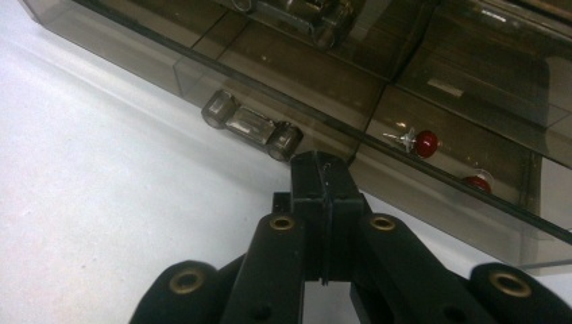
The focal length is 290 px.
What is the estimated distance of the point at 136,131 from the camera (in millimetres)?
116

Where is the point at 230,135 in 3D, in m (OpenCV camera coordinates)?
(-0.023, -0.011, 0.119)

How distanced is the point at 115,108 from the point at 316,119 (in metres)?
0.087

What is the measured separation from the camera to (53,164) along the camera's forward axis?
0.351ft

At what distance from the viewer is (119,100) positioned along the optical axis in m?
0.121

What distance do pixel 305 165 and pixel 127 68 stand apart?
92mm

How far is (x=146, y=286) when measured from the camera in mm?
93

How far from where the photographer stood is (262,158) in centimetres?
11.6

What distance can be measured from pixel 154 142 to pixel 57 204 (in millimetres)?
38

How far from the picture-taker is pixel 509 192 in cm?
10.6

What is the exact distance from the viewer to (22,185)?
0.102 m

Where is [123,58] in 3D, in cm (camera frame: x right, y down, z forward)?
(-6.1, -3.9, 10.9)

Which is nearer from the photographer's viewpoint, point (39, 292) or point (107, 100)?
point (39, 292)

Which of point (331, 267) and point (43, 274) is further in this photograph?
point (43, 274)

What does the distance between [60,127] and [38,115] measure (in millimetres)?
11

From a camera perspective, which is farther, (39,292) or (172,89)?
(172,89)

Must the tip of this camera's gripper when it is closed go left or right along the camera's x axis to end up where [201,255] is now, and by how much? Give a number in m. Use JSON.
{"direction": "left", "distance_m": 0.037}

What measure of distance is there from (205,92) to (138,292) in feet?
0.222

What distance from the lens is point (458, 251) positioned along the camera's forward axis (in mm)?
102

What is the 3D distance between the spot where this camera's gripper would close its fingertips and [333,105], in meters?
0.031

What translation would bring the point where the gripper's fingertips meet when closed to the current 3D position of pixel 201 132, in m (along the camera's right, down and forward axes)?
(-0.043, -0.018, 0.006)

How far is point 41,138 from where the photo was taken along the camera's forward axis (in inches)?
4.35

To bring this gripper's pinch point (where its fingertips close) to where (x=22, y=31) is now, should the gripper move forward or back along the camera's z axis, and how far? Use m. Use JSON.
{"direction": "forward", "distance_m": 0.019}

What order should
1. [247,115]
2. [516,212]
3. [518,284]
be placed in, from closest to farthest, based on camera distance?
[518,284] → [516,212] → [247,115]

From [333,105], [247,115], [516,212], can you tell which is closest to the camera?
[516,212]

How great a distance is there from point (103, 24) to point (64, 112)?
4.2cm

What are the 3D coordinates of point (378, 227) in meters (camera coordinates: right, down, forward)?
(0.020, 0.014, 0.063)
